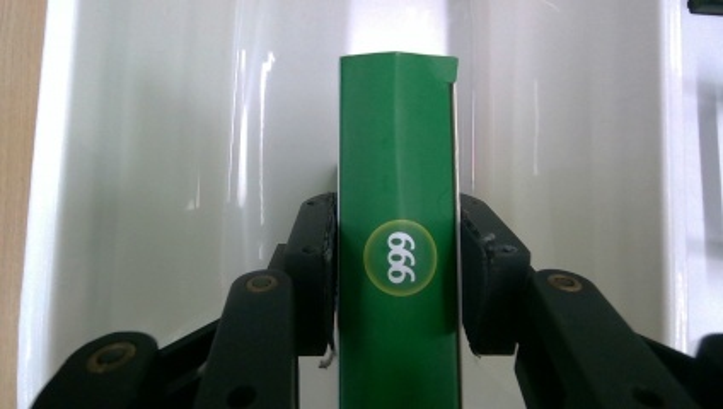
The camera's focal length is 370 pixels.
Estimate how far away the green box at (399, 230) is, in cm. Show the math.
True size ≈ 2.7 cm
Edges: (340, 230), (456, 230)
Size in pixels = 456 − 340 = 116 px
Depth = focal length × true size / size in pixels = 370 × 2.7 / 116 = 8.6 cm
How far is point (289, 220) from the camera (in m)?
0.224
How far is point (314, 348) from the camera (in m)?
0.081
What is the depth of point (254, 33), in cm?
22.9
